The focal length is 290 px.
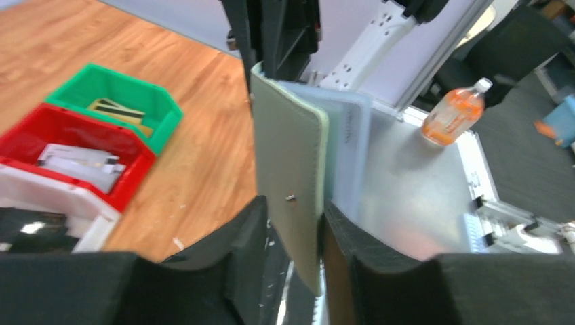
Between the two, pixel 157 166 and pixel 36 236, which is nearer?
pixel 36 236

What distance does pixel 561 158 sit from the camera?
9.886 feet

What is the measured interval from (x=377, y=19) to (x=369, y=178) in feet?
1.127

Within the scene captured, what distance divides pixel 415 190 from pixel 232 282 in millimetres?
715

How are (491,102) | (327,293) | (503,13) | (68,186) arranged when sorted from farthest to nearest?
1. (503,13)
2. (491,102)
3. (68,186)
4. (327,293)

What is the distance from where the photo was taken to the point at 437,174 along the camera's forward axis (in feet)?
2.573

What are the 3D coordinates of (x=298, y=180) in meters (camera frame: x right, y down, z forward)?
(0.002, 0.007, 0.135)

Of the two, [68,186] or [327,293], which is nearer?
[327,293]

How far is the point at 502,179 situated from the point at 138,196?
9.242 feet

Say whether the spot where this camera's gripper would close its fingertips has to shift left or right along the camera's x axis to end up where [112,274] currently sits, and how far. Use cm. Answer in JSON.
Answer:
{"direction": "left", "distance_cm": 2.0}

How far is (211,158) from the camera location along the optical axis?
58.5cm

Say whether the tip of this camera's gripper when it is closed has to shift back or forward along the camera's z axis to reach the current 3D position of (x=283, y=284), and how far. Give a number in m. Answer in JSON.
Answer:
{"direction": "forward", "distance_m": 0.328}

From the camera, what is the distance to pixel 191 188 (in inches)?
20.94

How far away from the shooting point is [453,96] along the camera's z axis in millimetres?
777

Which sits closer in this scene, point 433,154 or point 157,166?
point 157,166

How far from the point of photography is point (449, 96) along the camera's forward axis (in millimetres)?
788

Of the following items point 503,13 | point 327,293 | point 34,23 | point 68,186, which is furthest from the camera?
point 503,13

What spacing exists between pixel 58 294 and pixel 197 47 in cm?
86.2

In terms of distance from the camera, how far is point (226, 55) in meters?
0.808

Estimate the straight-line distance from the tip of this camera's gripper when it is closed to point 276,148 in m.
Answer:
0.029

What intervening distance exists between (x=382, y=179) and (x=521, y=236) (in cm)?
37.4

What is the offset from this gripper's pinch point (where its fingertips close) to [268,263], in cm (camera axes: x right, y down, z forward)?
(-4.1, 14.6, 34.3)

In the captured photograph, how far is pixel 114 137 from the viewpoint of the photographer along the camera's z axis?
1.555 ft

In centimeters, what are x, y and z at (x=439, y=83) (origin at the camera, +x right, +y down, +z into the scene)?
(112.6, -63.1, 223.7)

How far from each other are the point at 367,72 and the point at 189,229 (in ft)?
1.373

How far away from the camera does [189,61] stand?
0.744 metres

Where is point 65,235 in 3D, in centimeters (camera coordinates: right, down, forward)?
(-31.5, 9.8, 40.1)
